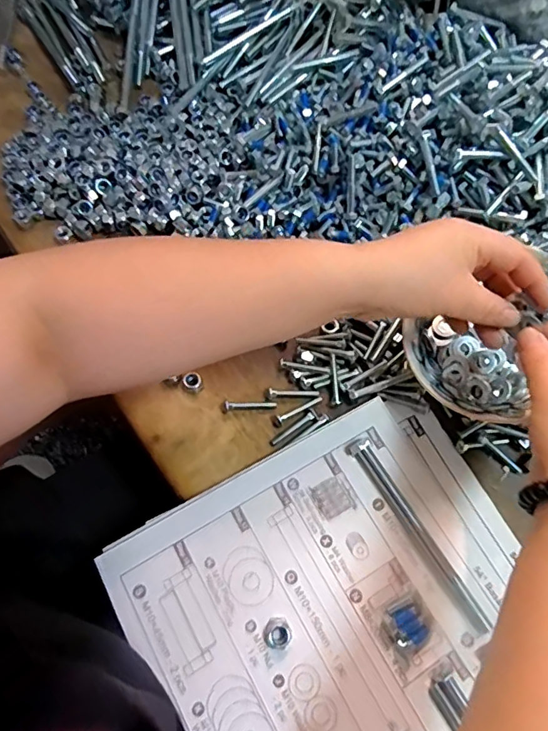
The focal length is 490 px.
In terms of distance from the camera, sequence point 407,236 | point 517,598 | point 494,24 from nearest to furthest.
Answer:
point 517,598
point 407,236
point 494,24

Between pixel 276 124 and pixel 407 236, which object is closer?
pixel 407 236

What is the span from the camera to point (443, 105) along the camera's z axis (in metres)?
0.42

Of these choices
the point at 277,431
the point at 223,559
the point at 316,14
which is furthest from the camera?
the point at 316,14

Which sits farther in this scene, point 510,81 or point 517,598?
point 510,81

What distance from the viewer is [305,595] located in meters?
0.34

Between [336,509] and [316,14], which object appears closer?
[336,509]

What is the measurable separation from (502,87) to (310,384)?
0.29 m

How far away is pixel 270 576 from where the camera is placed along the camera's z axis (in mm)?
341

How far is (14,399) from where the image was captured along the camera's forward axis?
242mm

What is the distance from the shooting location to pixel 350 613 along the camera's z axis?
1.098 ft

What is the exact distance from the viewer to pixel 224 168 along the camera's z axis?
48.6 centimetres

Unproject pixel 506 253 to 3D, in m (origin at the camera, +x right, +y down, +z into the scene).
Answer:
(0.136, -0.066, 0.286)

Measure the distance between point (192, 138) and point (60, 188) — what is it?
0.461 feet

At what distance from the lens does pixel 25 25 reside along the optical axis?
0.56m

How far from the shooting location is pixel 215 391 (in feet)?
1.33

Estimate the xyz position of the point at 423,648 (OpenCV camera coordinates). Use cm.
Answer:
(10.0, 19.0, 32.8)

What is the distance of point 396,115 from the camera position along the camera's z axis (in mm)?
443

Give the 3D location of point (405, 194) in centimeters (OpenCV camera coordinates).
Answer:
(11.8, -15.3, 44.0)

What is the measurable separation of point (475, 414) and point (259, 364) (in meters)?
0.17

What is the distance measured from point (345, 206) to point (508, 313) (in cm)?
21.2

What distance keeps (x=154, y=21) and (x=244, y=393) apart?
0.44 meters

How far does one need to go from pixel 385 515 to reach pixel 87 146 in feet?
1.41
